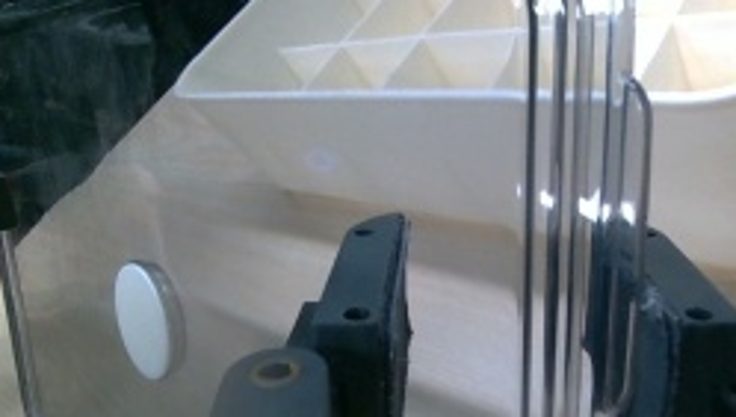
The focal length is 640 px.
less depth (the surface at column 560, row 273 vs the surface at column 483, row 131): the surface at column 560, row 273
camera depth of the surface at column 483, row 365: 8 in
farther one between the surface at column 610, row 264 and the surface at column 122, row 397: the surface at column 122, row 397
